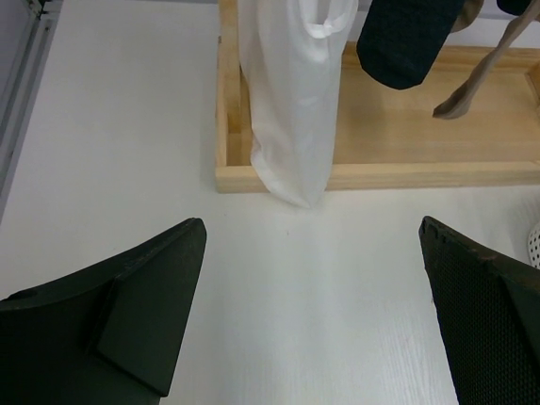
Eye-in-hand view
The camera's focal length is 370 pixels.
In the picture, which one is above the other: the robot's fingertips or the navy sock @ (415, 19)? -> the navy sock @ (415, 19)
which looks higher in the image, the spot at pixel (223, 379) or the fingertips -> the fingertips
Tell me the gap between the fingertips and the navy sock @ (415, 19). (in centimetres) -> 25.0 cm
